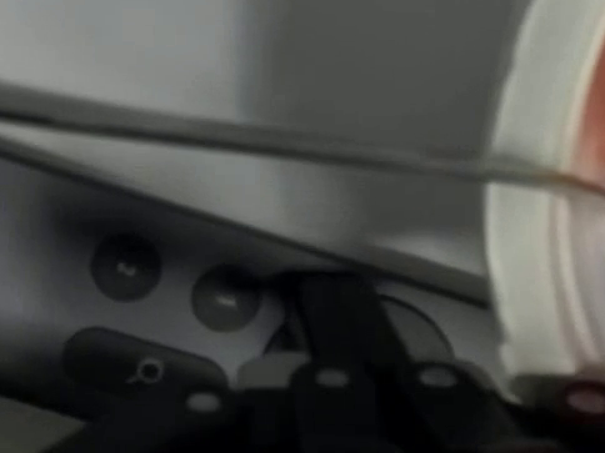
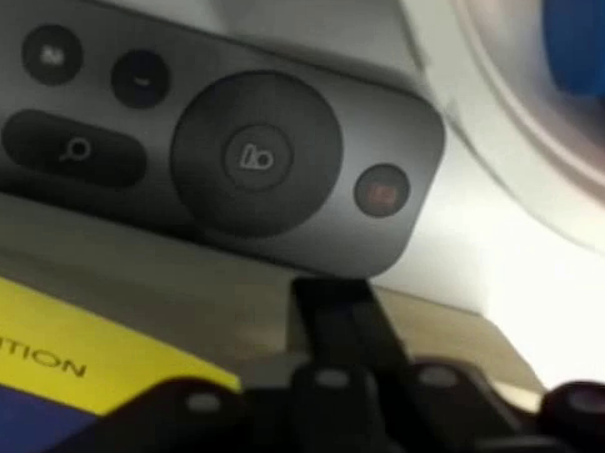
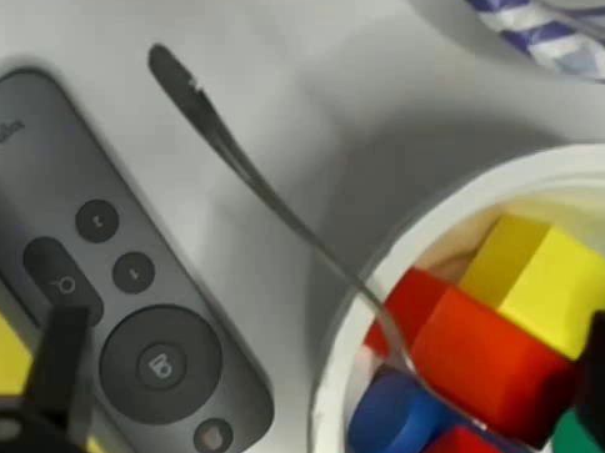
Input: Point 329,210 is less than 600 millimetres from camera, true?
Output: yes
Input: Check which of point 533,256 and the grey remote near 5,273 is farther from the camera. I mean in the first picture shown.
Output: grey remote near 5,273
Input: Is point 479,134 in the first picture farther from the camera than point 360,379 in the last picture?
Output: no
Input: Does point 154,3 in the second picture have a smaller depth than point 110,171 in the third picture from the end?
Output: no
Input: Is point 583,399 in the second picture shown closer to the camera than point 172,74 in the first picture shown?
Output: yes
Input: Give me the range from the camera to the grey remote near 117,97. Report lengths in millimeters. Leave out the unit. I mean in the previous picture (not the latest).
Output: 198
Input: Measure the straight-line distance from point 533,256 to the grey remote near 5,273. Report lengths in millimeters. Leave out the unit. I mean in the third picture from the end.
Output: 95
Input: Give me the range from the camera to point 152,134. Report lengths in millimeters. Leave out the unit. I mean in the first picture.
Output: 167
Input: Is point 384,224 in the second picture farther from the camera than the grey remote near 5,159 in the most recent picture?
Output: no
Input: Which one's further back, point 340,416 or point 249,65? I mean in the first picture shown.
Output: point 249,65
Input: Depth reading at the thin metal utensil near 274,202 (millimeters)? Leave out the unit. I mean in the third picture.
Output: 292
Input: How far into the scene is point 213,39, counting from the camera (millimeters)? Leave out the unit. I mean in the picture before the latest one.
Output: 200
